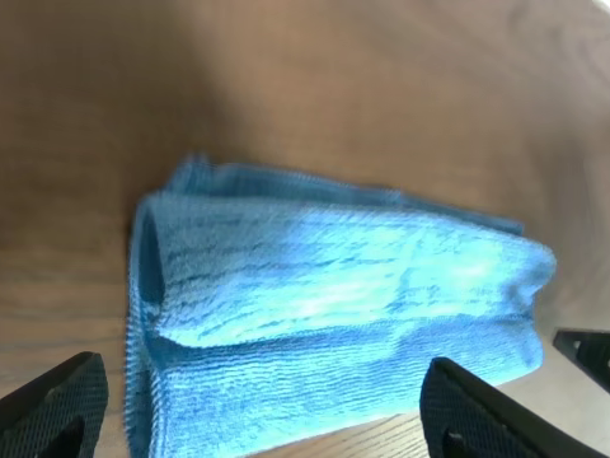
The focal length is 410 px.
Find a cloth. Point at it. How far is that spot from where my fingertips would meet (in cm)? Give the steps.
Where the fingertips would meet: at (257, 376), depth: about 9.5 cm
Cloth: at (315, 281), depth: about 17.9 cm
Ahead = object depth - fingertip depth = 17.9 - 9.5 = 8.4 cm
Right of the fingertips: about 2.4 cm
Down from the fingertips: about -1.1 cm
Total distance = sqrt(ahead^2 + right^2 + down^2) = sqrt(8.4^2 + 2.4^2 + (-1.1)^2) = 8.8 cm
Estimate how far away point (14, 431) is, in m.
0.063
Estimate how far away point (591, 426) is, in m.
0.409
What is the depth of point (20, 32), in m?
0.144
